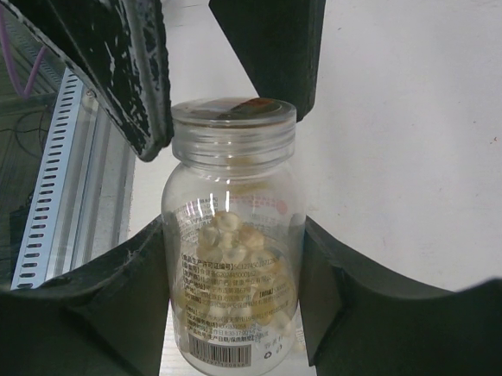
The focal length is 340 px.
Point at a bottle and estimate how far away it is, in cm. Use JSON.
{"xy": [234, 210], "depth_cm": 9.7}
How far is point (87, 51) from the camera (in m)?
0.09
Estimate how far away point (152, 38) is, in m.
0.07
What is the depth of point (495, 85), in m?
0.39
